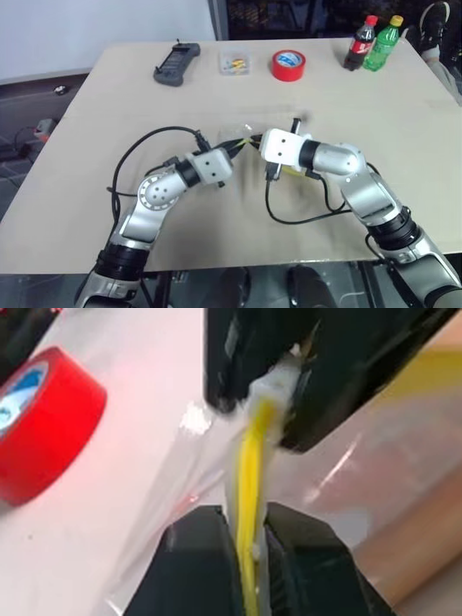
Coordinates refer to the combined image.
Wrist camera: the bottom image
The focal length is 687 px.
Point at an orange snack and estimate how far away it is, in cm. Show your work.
Position in the image: (429, 525)
Edge pixels: (414, 504), (457, 556)
Apparent span = √((457 - 414)² + (556 - 504)²) = 67 px
Real span ≈ 1.7 cm
Distance = focal length × real span / apparent span = 687 × 1.7 / 67 = 17.4 cm
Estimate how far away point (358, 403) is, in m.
0.087
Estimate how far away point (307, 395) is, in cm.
8.5
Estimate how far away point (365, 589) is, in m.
0.073
